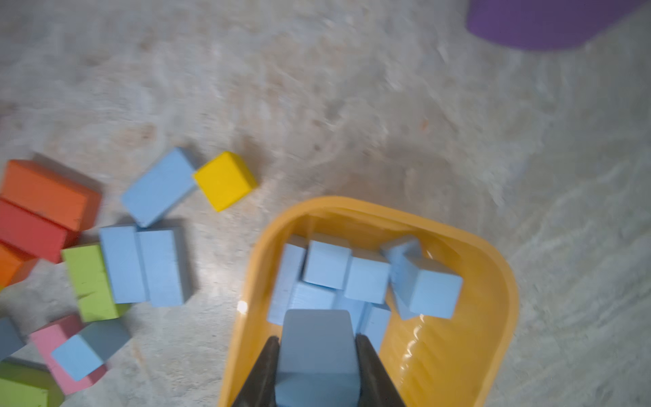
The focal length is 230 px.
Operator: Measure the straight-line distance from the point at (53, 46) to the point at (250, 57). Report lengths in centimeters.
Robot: approx. 15.0 cm
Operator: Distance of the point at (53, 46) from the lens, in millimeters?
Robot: approx. 175 mm
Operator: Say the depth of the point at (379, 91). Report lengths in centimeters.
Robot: approx. 18.1 cm
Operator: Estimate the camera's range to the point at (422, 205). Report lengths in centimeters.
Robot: approx. 19.4 cm
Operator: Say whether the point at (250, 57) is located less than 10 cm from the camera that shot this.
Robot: no
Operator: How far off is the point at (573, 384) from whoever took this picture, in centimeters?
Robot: approx. 22.1 cm
